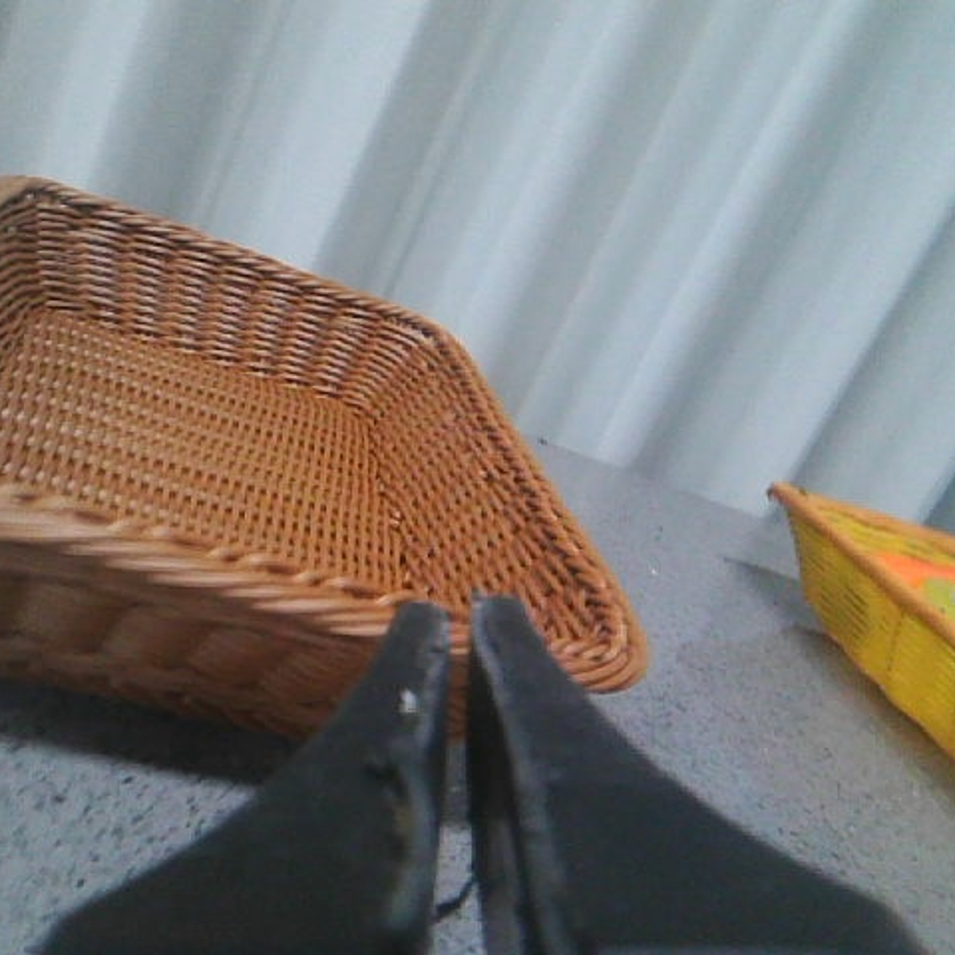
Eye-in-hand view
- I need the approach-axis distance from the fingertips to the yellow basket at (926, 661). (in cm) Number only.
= 28.9
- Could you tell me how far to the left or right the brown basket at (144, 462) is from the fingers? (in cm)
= left by 11.4
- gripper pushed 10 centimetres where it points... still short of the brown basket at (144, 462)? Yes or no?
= Yes
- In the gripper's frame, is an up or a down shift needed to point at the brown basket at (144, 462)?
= down
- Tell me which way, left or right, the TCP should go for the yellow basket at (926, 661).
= right
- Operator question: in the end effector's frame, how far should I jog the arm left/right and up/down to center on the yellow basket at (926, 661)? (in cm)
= right by 22.0; down by 18.4
